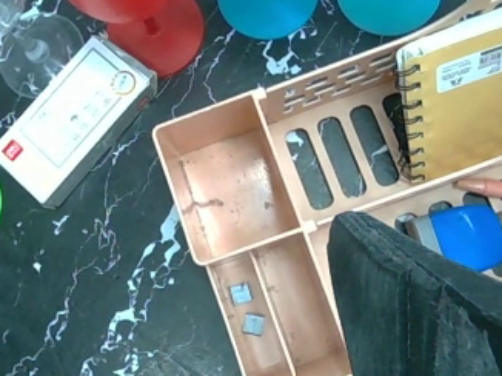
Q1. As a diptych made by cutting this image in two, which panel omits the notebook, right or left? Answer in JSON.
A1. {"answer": "left"}

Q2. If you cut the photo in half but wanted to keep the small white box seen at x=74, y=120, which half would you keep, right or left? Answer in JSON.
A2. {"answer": "left"}

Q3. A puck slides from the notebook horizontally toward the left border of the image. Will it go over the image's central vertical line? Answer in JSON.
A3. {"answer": "yes"}

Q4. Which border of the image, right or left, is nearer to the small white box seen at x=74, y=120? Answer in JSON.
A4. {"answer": "left"}

